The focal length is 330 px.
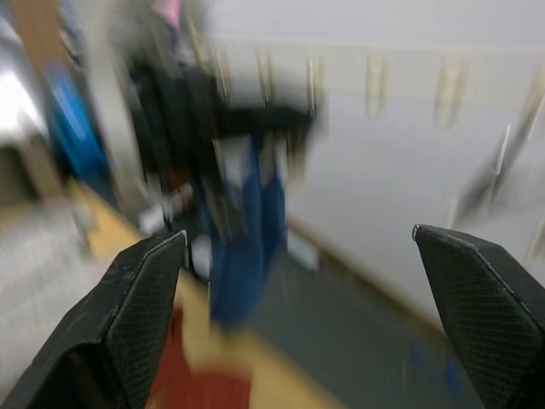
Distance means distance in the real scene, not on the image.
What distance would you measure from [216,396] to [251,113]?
263 mm

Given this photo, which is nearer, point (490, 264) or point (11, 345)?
point (490, 264)

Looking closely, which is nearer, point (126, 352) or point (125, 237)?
point (126, 352)

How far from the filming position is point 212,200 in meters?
0.193

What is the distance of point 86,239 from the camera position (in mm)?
409

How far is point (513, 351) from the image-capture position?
6.3cm

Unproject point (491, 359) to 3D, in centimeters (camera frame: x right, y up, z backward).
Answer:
(4.6, -3.3, -6.9)

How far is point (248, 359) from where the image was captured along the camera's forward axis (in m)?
0.336

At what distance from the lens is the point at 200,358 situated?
1.074ft

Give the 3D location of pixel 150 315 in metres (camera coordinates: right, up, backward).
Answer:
(-0.028, -0.026, -0.076)

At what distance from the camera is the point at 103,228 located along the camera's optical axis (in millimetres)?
431

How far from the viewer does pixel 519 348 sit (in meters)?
0.061

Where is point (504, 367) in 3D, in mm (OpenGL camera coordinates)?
(46, -33, -65)

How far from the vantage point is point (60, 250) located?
387mm

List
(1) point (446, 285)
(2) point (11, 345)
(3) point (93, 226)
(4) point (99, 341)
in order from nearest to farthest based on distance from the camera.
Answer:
(4) point (99, 341) → (1) point (446, 285) → (2) point (11, 345) → (3) point (93, 226)

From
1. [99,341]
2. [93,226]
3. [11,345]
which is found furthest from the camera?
[93,226]

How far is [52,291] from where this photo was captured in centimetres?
34.5

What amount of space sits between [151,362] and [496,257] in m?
0.081

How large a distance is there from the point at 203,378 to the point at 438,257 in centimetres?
29.0

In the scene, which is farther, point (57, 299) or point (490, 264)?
point (57, 299)

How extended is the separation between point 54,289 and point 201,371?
0.591 feet

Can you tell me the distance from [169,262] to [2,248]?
406 mm
